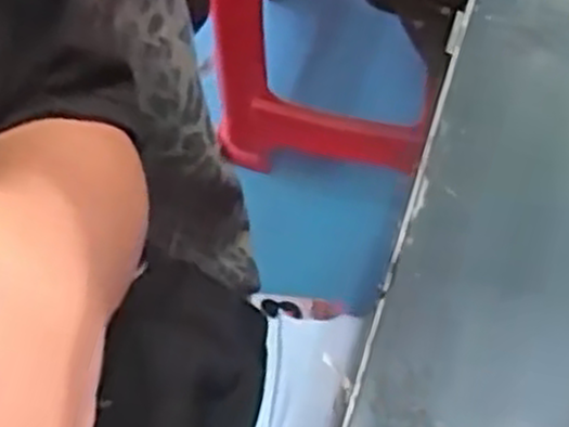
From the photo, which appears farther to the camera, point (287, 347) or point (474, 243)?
point (287, 347)

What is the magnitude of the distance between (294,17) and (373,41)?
0.136 meters

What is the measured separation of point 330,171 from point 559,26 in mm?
882

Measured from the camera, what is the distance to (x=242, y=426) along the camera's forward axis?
40.1 cm

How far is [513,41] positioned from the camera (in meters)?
0.347

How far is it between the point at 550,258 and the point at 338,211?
91.1 centimetres

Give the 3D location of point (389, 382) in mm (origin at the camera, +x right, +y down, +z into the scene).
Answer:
(36, 58, 283)

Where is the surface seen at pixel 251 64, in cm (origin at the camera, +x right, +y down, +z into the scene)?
(-3.8, -18.1, 106.3)

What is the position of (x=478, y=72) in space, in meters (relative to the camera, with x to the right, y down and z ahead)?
(0.079, -0.057, 0.341)

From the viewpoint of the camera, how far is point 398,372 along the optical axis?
28.4 cm

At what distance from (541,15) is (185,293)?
230 millimetres

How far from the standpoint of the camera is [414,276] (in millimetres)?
297

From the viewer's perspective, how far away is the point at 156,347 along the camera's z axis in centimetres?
41.9

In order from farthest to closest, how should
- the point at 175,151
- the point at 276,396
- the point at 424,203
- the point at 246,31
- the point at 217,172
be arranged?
the point at 246,31
the point at 217,172
the point at 175,151
the point at 276,396
the point at 424,203

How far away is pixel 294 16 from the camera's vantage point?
1.402 metres

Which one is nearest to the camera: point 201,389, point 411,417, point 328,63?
point 411,417

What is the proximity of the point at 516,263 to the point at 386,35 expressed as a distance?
3.509 ft

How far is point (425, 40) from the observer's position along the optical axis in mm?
817

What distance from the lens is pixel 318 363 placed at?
46.0 cm

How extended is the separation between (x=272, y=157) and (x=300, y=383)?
0.821 meters

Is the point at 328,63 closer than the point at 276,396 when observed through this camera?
No

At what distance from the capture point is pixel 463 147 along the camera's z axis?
32.5 centimetres
